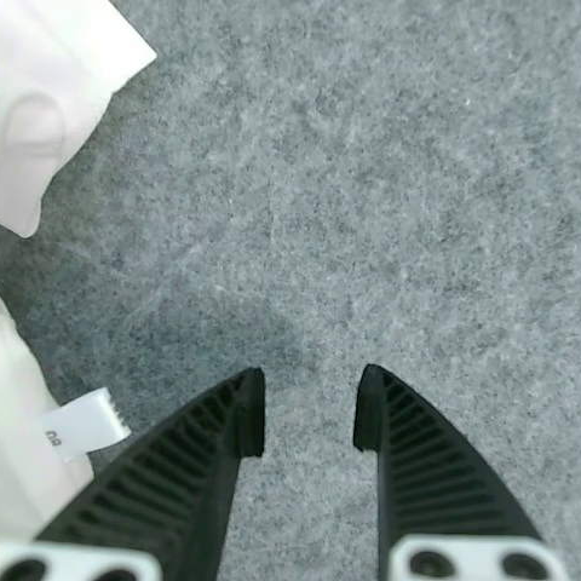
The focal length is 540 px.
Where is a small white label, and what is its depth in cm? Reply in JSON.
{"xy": [80, 425], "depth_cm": 13.0}
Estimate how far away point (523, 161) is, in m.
0.145
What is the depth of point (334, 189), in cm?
15.4
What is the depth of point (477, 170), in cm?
14.7
